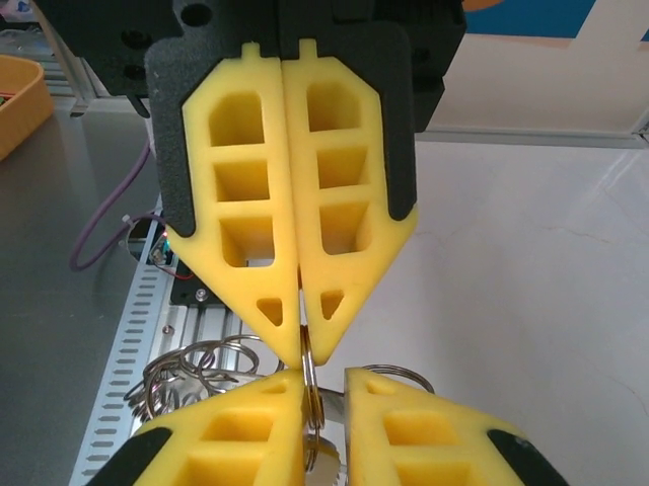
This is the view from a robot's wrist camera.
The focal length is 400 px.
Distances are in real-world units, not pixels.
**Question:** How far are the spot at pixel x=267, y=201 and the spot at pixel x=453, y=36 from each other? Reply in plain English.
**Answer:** 74 mm or so.

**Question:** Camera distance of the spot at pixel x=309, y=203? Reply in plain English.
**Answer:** 79 mm.

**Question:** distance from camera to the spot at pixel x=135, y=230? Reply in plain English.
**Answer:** Around 499 mm.

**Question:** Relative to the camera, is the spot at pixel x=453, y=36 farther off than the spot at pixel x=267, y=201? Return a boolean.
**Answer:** True

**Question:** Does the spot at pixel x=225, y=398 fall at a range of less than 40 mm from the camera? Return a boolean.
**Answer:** False

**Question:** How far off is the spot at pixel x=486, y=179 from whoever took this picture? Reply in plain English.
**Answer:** 600 mm, roughly.

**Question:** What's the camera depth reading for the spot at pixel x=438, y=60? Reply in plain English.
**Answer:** The spot at pixel x=438, y=60 sits about 115 mm away.

